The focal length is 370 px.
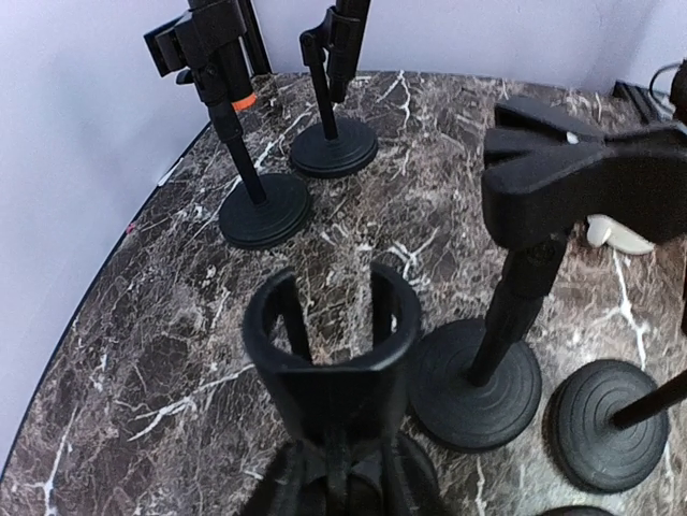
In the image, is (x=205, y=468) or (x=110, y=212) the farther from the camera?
(x=110, y=212)

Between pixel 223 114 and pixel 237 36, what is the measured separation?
73mm

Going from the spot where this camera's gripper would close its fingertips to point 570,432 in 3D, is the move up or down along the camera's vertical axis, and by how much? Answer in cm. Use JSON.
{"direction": "down", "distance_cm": 7.2}

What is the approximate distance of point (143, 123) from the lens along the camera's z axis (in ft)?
1.553

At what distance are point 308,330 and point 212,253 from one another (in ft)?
0.505

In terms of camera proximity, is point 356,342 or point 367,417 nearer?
point 367,417

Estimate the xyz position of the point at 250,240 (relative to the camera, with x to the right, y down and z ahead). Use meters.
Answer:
(-0.088, -0.020, 0.378)

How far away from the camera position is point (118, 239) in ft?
1.532

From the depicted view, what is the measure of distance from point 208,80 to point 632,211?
0.303m

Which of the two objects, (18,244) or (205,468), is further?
(18,244)

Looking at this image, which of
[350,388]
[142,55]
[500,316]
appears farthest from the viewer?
[142,55]

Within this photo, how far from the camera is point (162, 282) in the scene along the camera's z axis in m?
0.385

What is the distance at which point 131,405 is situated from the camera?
0.300 meters

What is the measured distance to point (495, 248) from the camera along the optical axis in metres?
0.335

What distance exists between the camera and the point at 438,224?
14.32 inches

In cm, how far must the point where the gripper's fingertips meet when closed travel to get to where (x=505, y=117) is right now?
11.5

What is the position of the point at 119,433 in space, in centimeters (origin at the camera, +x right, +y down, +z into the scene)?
(-20.5, 16.6, 28.3)

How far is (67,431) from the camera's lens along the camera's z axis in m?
0.288

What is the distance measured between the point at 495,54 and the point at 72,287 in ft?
2.526

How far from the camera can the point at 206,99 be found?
0.288 m

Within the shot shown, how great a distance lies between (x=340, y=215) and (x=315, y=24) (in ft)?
1.537

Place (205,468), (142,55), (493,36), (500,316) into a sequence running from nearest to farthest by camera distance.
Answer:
1. (500,316)
2. (205,468)
3. (142,55)
4. (493,36)

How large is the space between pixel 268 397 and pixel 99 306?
253mm

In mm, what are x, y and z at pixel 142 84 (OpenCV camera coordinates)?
(-285, -258, 452)

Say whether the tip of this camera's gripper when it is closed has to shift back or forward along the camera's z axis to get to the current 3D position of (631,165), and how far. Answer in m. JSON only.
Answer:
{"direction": "back", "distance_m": 0.019}

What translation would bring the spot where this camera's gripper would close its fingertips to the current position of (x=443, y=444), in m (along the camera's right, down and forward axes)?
(0.077, 0.080, 0.144)

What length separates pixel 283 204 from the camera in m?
0.396
